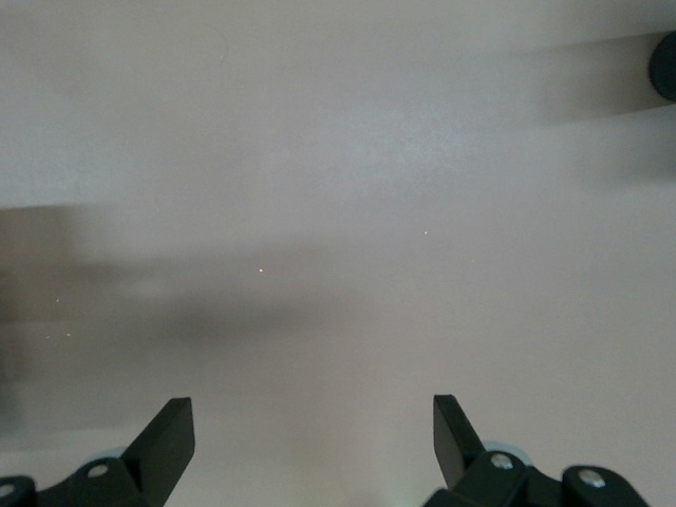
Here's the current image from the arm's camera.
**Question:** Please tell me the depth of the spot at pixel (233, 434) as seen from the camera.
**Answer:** Roughly 642 mm

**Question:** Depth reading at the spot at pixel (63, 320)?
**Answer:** Roughly 615 mm

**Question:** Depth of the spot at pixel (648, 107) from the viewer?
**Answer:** Roughly 556 mm

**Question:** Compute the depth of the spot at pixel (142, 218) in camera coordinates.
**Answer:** Roughly 589 mm

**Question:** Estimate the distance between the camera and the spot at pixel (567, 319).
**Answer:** Roughly 607 mm

